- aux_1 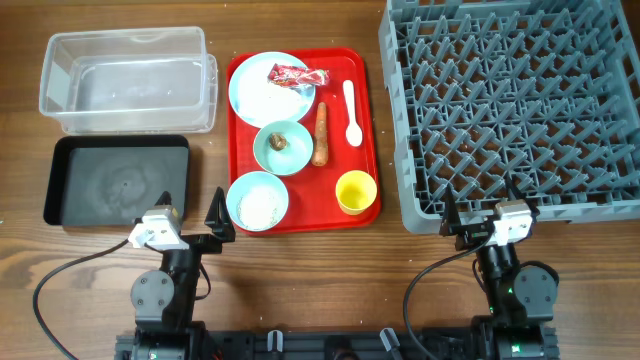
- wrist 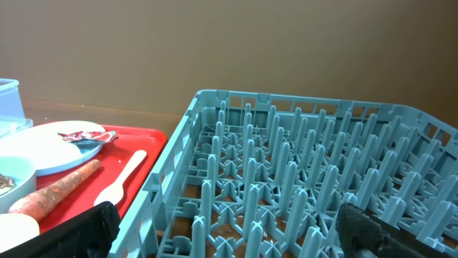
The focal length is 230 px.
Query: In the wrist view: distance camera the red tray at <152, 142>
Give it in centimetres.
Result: about 49.6 cm
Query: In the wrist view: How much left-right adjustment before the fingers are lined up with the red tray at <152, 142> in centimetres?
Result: 16.1 cm left
